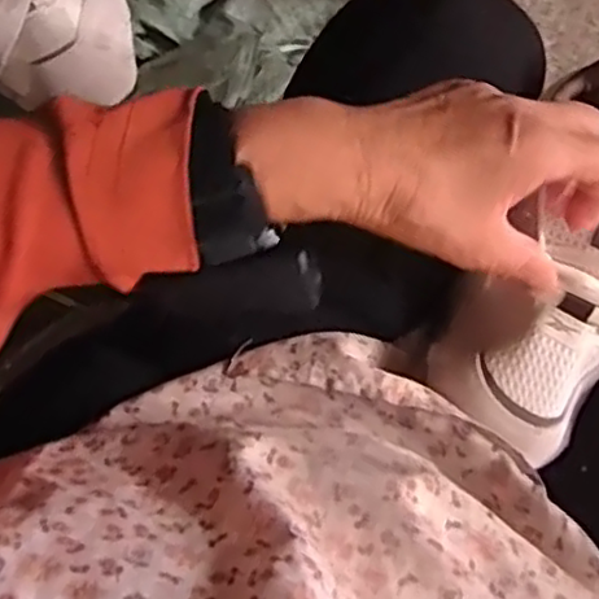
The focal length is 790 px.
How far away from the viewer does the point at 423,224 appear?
318 mm

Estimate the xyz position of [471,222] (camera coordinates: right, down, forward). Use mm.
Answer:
(70, -32, 319)

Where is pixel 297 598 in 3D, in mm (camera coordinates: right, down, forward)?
(1, 82, 251)

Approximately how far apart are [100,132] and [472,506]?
0.683 ft

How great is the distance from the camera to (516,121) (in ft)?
1.02

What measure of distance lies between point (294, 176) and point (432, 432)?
15.4 cm

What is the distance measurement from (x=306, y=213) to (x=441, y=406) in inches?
4.92

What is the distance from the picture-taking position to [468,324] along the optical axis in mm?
411

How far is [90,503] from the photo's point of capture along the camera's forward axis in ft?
0.94

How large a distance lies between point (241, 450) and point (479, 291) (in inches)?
6.33

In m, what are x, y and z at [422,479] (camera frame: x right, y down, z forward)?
(0.050, 0.069, 0.337)

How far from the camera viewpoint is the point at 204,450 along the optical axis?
32.3 centimetres

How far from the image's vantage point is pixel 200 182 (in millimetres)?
289

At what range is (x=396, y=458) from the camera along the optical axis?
0.35 m

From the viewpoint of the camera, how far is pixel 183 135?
28.8 centimetres

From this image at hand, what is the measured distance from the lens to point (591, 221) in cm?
36.2

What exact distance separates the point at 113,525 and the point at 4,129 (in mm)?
138
